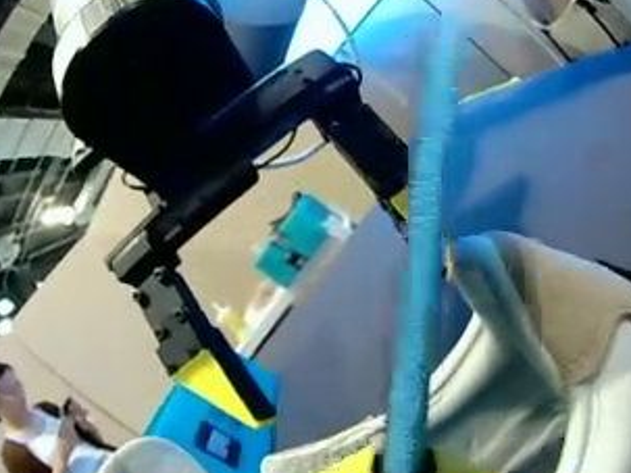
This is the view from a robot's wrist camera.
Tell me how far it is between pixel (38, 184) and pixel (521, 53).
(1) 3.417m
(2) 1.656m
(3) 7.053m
3
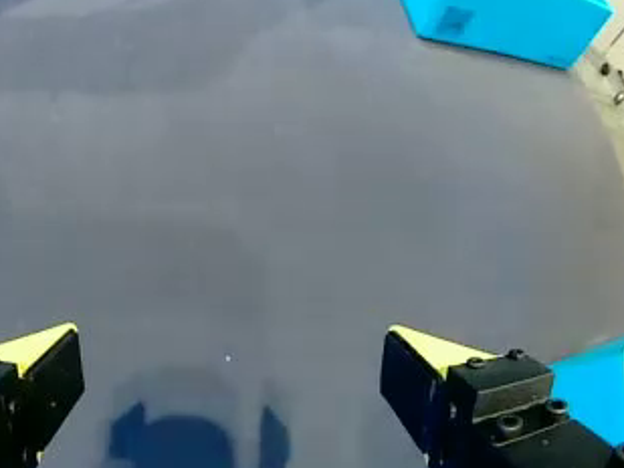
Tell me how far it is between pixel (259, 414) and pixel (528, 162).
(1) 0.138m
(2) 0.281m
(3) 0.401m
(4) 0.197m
3
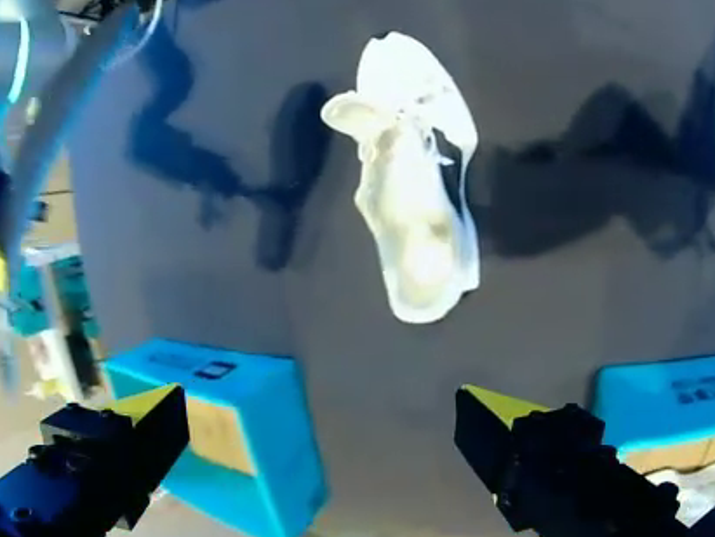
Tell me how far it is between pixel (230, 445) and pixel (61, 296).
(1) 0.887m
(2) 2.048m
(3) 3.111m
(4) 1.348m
4
